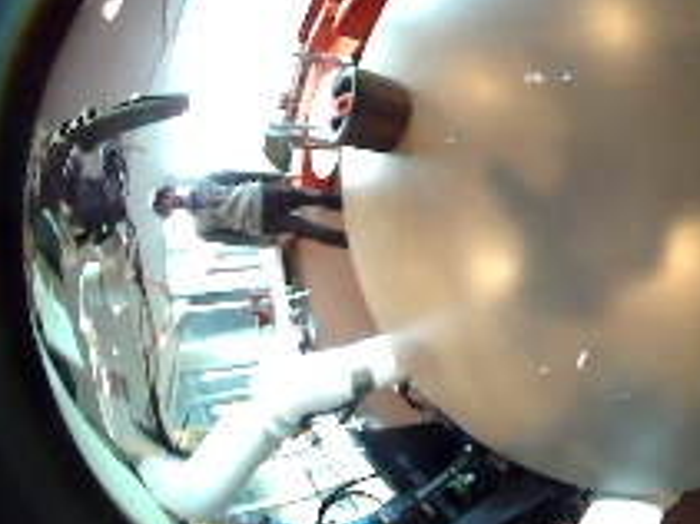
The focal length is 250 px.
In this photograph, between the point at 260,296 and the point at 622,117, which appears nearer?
the point at 622,117

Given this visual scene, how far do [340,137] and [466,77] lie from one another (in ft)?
0.604

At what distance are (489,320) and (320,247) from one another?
360.5cm

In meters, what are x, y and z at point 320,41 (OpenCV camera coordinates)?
(-0.522, -2.020, 1.976)

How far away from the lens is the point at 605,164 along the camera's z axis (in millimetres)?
98

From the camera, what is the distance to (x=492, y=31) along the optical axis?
0.167 metres

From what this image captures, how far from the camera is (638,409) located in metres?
0.087

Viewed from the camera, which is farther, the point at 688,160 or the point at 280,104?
the point at 280,104

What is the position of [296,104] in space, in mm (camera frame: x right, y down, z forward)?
(-89, -204, 318)

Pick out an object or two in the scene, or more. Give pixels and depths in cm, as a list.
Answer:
- round table (631, 210): 8.6 cm
- vase (369, 111): 30.3 cm

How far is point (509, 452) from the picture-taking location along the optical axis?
222 millimetres

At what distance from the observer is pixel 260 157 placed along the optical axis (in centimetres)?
454.3

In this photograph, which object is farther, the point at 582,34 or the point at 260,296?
the point at 260,296

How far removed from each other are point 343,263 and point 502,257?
2759mm

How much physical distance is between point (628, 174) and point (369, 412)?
12.360 ft

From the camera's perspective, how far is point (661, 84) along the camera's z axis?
43 mm

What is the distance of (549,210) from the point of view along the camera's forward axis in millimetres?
148

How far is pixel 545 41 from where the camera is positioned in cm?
11.6
